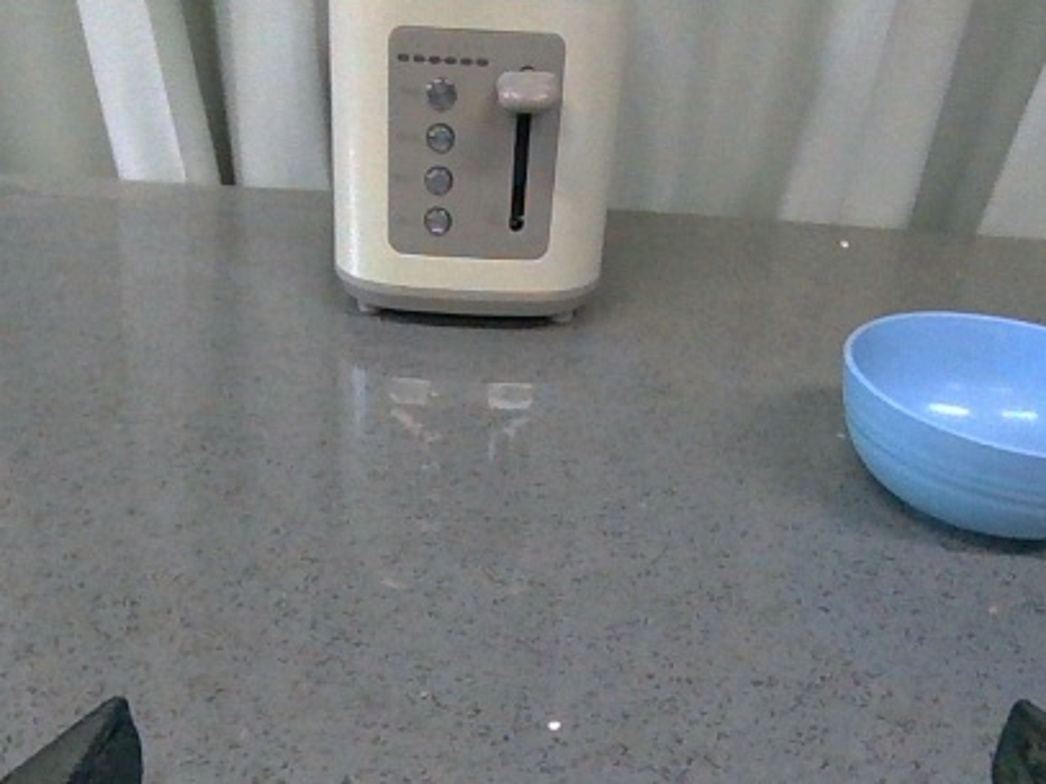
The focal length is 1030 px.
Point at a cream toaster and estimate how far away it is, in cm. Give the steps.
Location: (476, 42)
Endpoints: (332, 117), (614, 128)
Apparent size = √((614 − 332)² + (128 − 117)²) = 282 px
True size ≈ 14.2 cm
Depth = focal length × true size ÷ apparent size = 1030 × 14.2 ÷ 282 = 51.9 cm
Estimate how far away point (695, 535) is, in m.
0.404
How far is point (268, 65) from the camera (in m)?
0.733
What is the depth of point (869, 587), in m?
0.378
